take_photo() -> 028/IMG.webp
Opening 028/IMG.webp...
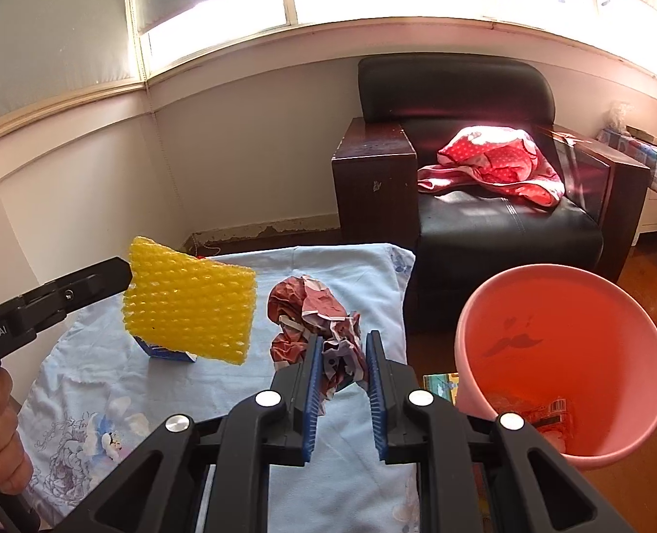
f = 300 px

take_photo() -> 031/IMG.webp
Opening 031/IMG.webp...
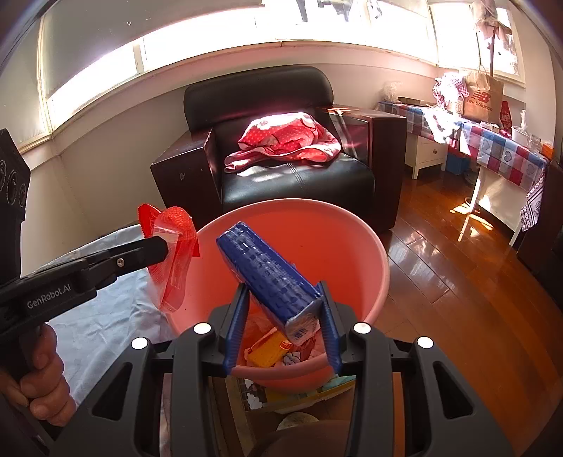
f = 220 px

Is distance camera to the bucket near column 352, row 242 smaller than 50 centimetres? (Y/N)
Y

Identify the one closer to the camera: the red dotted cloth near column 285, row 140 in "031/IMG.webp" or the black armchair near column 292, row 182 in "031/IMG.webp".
the black armchair

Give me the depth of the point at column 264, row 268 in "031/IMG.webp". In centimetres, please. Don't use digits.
eleven centimetres

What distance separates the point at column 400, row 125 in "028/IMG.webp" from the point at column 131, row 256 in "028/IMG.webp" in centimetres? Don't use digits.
one hundred one centimetres

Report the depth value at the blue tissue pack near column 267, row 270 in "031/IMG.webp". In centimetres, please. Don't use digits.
eleven centimetres

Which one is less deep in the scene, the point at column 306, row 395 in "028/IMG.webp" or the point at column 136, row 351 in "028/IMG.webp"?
the point at column 306, row 395 in "028/IMG.webp"

